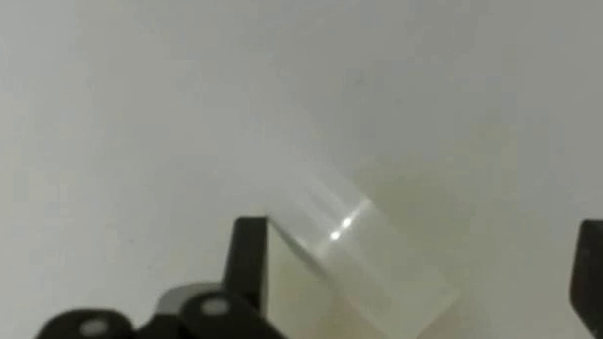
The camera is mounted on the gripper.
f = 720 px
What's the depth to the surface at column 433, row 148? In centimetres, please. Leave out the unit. 18.8
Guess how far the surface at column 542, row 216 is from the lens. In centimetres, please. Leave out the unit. 19.3
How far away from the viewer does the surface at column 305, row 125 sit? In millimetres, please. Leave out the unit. 182
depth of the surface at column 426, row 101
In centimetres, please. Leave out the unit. 18.6
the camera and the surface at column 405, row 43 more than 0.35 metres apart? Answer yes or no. No.
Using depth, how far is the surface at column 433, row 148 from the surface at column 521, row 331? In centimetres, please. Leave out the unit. 5.5
